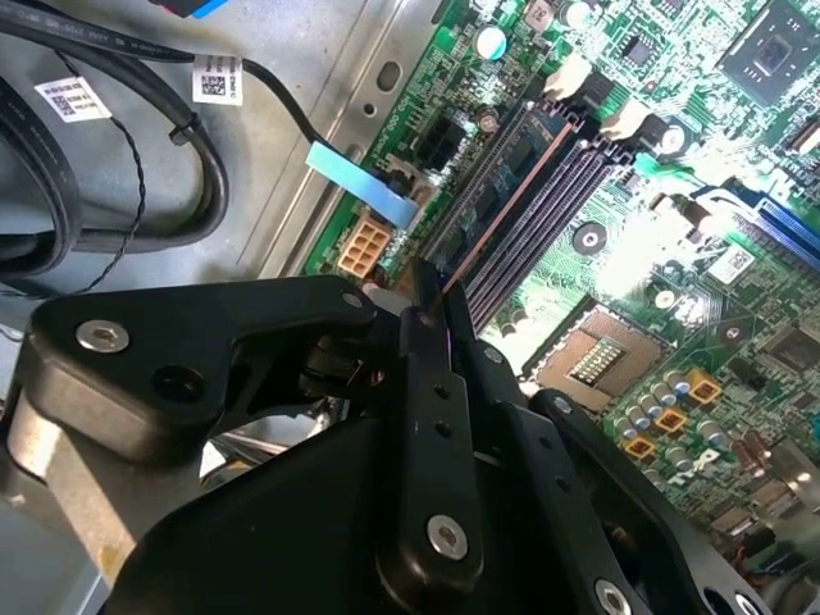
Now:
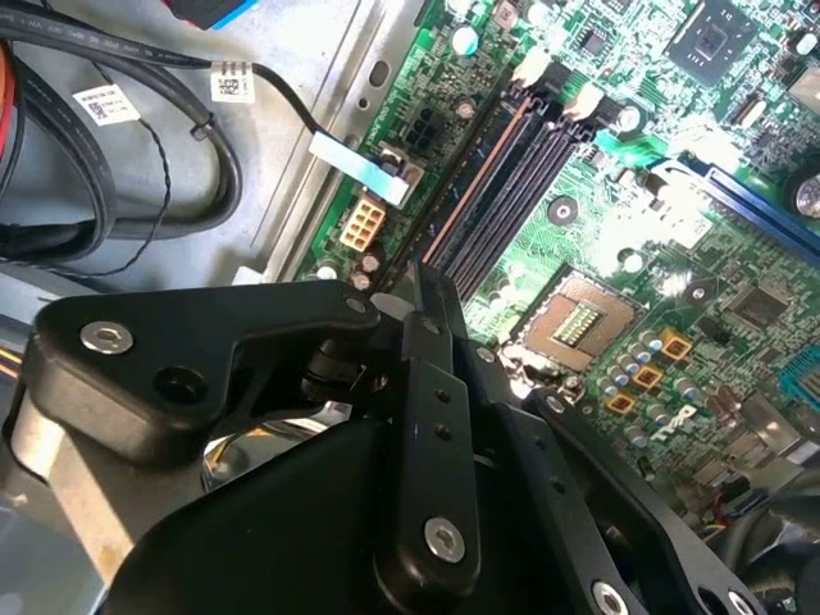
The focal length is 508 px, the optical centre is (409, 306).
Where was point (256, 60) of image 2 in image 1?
[248, 56]
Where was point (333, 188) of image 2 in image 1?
[331, 205]
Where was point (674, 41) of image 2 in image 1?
[730, 53]
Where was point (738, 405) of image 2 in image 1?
[767, 453]
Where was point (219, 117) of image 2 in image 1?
[204, 118]
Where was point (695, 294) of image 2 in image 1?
[728, 333]
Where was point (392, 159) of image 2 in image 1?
[401, 175]
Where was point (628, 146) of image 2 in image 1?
[667, 170]
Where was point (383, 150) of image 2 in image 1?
[391, 164]
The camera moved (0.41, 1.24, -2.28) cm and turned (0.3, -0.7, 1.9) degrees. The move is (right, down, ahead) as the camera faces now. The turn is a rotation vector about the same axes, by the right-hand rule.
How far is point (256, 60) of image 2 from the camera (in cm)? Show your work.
Match in image 1: (248, 56)
Lens distortion: small
Without the rotation = (248, 56) rotated by (-0.3, 0.7, -1.9) degrees = (247, 66)
Disparity in x = 247 - 256 = -9 px, too small to triangulate
Depth by eye: about 18.0 cm
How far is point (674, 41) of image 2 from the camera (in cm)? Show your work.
Match in image 1: (730, 53)
Lens distortion: small
Without the rotation = (730, 53) rotated by (-0.3, 0.7, -1.9) degrees = (729, 44)
Disparity in x = 729 - 674 = 55 px
Pixels from centre = 729 - 409 = 320 px
Depth = (focal length * move right - pixels from centre * move ahead) / disparity = (508 * 0.41 - 320 * (-2.28)) / 55 = (208.28 - (-729.6)) / 55 = 937.88 / 55 = 17.1 cm
